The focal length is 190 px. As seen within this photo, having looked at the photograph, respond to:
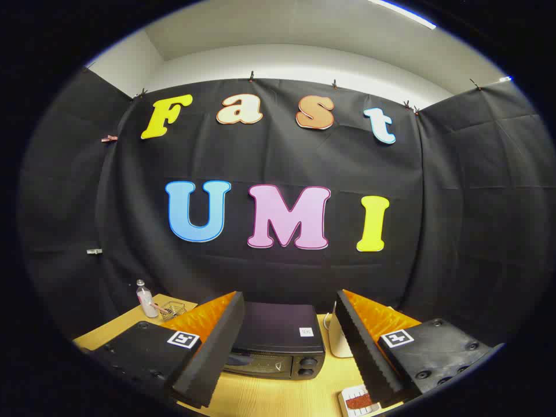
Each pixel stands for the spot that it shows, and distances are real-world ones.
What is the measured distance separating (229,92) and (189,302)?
4.258 ft

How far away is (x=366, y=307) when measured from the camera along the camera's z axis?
9.7 centimetres

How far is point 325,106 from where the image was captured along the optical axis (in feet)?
2.888

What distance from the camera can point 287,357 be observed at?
0.247m

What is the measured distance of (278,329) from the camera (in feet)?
1.119

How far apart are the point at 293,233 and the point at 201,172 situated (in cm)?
53.5

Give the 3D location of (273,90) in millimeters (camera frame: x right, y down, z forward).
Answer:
(-41, -767, 871)

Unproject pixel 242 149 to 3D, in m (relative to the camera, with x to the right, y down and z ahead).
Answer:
(-0.171, -0.322, 0.850)

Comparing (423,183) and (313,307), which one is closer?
(313,307)

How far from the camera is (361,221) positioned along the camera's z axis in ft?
2.791

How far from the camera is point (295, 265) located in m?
0.821

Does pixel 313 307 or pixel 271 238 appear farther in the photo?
pixel 271 238

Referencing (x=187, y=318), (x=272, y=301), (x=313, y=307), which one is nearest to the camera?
(x=187, y=318)

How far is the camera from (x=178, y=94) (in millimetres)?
850

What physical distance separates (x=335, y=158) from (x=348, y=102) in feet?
1.500

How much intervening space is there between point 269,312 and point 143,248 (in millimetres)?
749

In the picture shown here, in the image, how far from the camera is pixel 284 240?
834 mm
